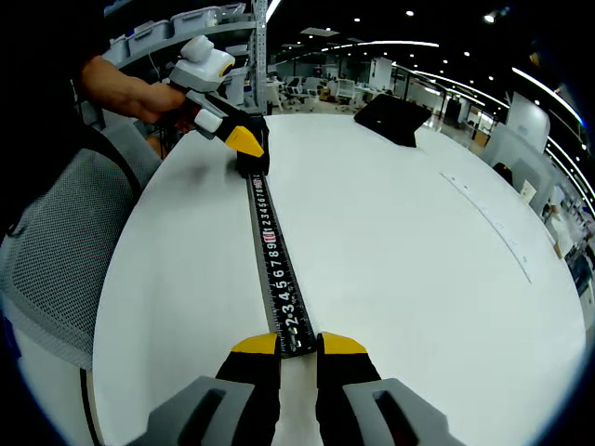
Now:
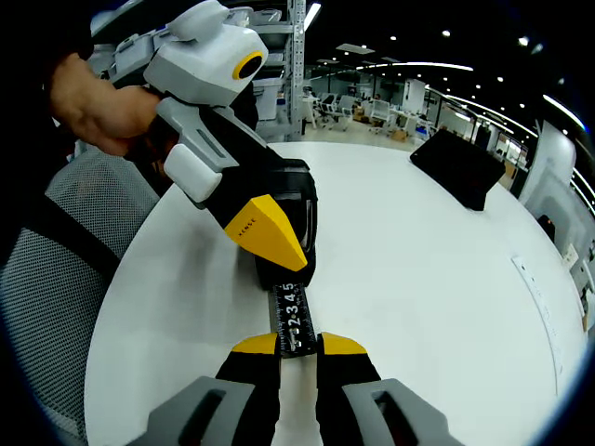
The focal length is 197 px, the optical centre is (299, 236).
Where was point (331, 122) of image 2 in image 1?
[297, 103]
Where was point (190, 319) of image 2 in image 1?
[201, 197]
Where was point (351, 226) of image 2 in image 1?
[298, 151]
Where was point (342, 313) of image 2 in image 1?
[291, 182]
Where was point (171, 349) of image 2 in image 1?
[189, 213]
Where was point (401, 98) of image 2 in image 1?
[367, 76]
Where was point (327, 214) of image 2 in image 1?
[283, 147]
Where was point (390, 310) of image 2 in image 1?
[320, 181]
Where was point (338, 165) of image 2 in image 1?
[293, 126]
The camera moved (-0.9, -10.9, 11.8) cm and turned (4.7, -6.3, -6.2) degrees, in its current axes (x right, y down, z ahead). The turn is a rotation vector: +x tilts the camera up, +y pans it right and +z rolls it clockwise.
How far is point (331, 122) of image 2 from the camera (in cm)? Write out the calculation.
Match in image 1: (297, 103)
Lens distortion: too large to triangulate
Estimated depth ≈ 370.0 cm
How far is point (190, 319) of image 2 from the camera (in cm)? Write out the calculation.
Match in image 1: (201, 197)
Lens distortion: too large to triangulate
Estimated depth ≈ 13.0 cm
